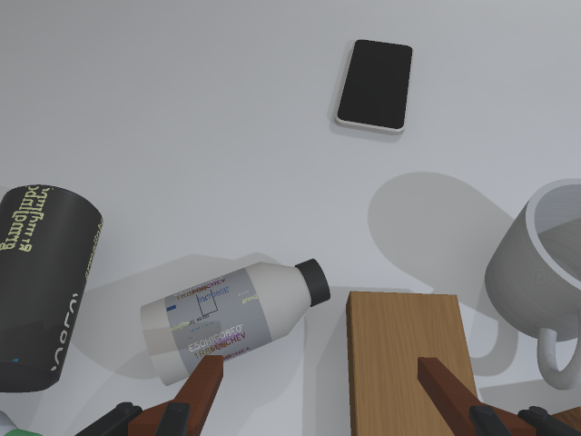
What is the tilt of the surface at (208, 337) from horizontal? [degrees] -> roughly 39°
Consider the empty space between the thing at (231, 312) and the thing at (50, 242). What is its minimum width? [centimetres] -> roughly 4.5 cm
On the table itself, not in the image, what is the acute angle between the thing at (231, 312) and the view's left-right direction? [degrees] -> roughly 23°
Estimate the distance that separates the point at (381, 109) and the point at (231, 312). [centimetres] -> roughly 26.0 cm
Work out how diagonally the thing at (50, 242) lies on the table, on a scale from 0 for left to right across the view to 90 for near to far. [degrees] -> roughly 88°
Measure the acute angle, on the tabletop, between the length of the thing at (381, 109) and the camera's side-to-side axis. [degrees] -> roughly 77°
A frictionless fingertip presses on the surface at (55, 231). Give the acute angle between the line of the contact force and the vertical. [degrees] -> roughly 41°
